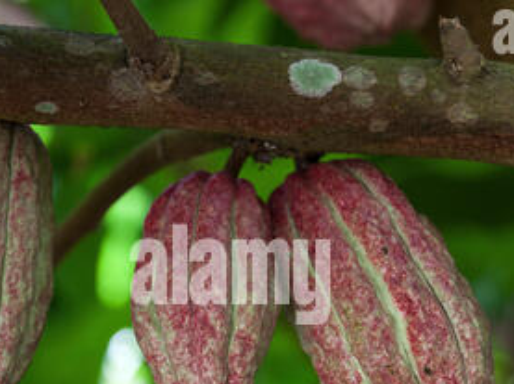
Q: How big is the knot on branch at (459, 52) along its longest side in centimeters? Format: JSON
A: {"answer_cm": 3.0}
Q: Can you see whether the small twig at (132, 177) or the pink cacao pod at (394, 323) is farther from the camera? Format: JSON
A: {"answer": "small twig"}
